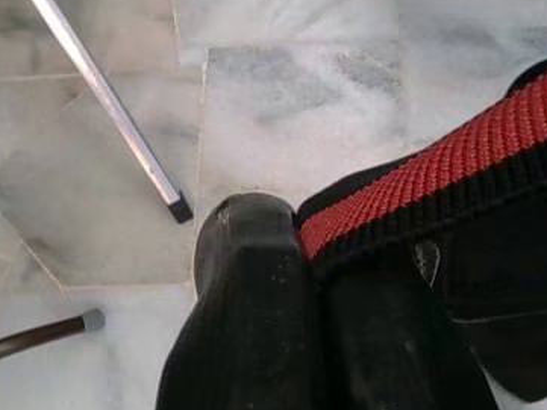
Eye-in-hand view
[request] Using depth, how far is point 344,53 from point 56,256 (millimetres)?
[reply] 460 mm.
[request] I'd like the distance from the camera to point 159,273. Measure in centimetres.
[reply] 76.1 cm.
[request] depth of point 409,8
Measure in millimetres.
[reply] 820 mm.
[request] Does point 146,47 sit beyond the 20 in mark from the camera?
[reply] Yep.
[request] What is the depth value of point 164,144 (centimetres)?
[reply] 80.7 cm.
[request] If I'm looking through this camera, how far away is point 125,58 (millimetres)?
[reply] 851 mm.
